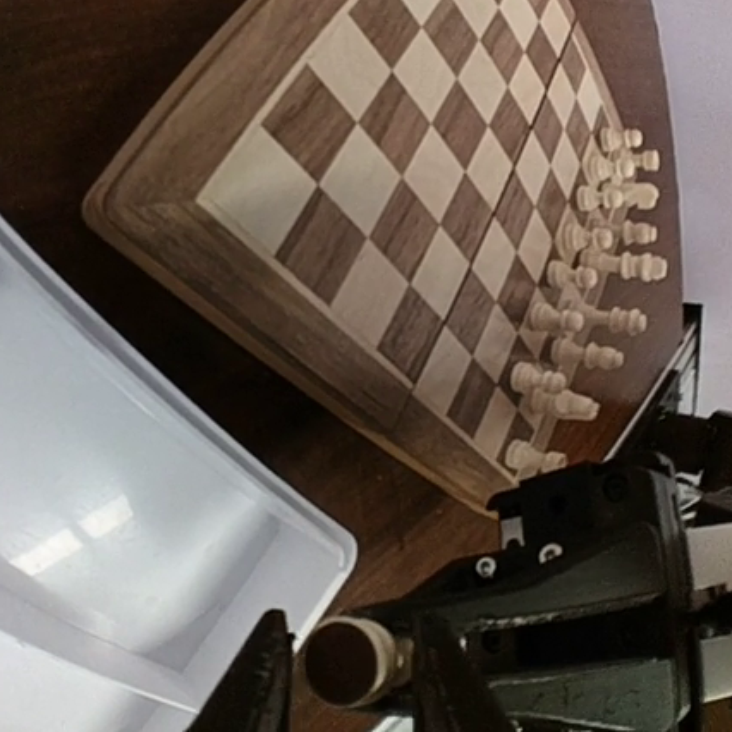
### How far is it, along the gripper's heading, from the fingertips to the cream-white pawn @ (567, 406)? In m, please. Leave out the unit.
0.194

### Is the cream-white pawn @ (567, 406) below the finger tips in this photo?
No

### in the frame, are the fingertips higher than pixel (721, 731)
Yes

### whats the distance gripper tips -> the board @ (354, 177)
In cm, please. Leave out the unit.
15.5

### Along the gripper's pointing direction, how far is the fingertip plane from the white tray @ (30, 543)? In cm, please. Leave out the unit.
5.1

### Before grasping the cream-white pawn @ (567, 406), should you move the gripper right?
Yes

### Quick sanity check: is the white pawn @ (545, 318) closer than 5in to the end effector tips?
No

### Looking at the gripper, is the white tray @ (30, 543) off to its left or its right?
left

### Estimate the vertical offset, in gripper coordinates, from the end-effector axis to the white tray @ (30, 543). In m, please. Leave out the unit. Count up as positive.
-0.037

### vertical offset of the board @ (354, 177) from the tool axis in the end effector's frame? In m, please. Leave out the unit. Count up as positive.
0.055

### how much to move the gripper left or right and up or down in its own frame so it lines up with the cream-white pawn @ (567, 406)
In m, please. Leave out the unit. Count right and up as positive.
(0.116, -0.071)

